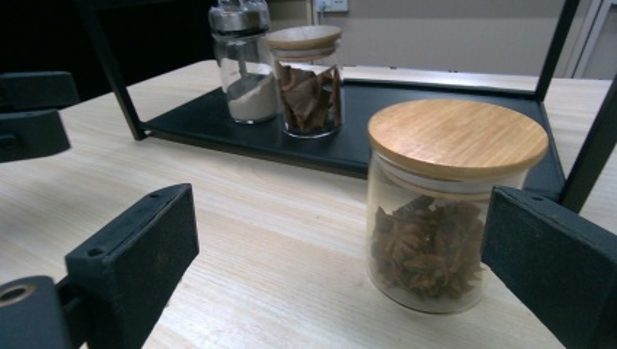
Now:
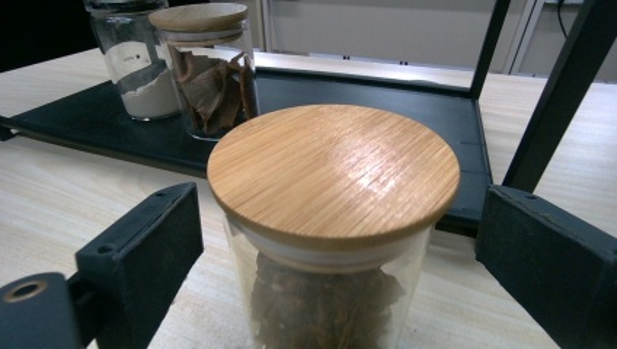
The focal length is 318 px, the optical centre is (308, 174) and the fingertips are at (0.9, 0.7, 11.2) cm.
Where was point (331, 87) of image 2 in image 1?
[402, 94]
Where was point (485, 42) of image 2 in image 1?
[551, 47]
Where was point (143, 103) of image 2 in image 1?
[246, 109]
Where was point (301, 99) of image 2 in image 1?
[379, 104]
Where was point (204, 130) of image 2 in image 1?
[300, 129]
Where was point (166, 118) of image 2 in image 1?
[264, 121]
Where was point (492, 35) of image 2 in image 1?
[558, 40]
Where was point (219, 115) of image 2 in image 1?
[311, 117]
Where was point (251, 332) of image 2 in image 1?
[371, 269]
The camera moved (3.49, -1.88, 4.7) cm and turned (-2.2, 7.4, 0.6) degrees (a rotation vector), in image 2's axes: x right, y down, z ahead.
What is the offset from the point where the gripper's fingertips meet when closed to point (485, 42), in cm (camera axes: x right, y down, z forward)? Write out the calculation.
Match in image 1: (551, 47)
Lens distortion: small
Corrected for the turn = (551, 47) rotated by (2.2, -7.4, -0.6) degrees = (493, 42)
Parallax in x = 493 − 485 = 8 px, too small to triangulate
Estimated depth ≈ 27.9 cm
Right of the camera ≈ 15.7 cm
Down from the camera ≈ -11.7 cm
Offset = (right, down, depth) − fingertips = (15.7, -11.7, 27.9) − (0.9, 0.7, 11.2) = (14.8, -12.4, 16.7) cm
Would closing now pinch that exact spot? no
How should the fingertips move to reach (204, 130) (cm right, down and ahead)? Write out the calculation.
Match in image 1: (300, 129)
Lens distortion: small
Corrected for the turn = (300, 129) rotated by (2.2, -7.4, -0.6) degrees = (258, 116)
Parallax in x = 258 − 204 = 54 px
Pixels from centre = 258 − 308 = -50 px
Depth = (focal length × move right − pixels from centre × move ahead) ÷ parallax = (318 × 3.49 − (-50) × 4.7) ÷ 54 = (1109.82 − (-235)) ÷ 54 = 1344.82 ÷ 54 = 24.9 cm
Right of the camera = (x − centre x) × depth ÷ focal length = (204 − 308) × 24.9 ÷ 318 = -8.1 cm
Down from the camera = (y − centre y) × depth ÷ focal length = (130 − 174) × 24.9 ÷ 318 = -3.4 cm
Offset = (right, down, depth) − fingertips = (-8.1, -3.4, 24.9) − (0.9, 0.7, 11.2) = (-9.0, -4.1, 13.7) cm
Would closing now pinch that exact spot? no
